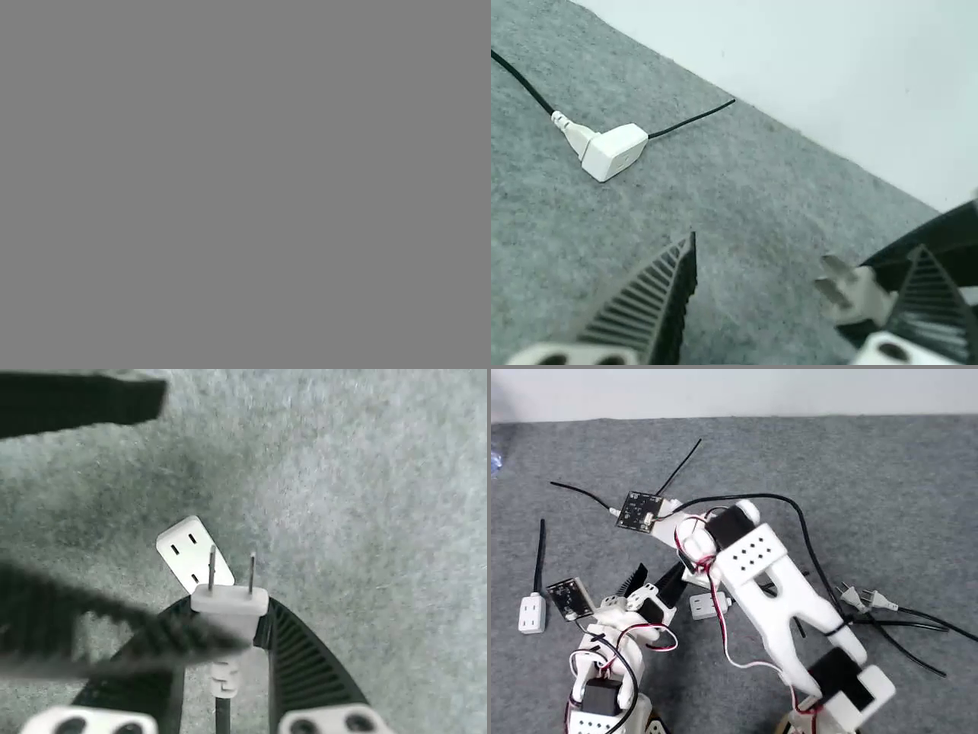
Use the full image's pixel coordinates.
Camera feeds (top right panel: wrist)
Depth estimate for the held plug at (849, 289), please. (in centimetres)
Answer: 12.2 centimetres
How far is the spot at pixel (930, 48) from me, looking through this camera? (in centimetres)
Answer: 34.8 centimetres
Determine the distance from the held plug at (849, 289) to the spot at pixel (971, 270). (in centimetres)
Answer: 3.9 centimetres
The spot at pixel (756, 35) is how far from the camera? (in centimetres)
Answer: 34.6 centimetres
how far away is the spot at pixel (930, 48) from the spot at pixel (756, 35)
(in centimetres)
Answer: 17.6 centimetres
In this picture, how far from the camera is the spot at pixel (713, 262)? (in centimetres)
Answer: 21.2 centimetres
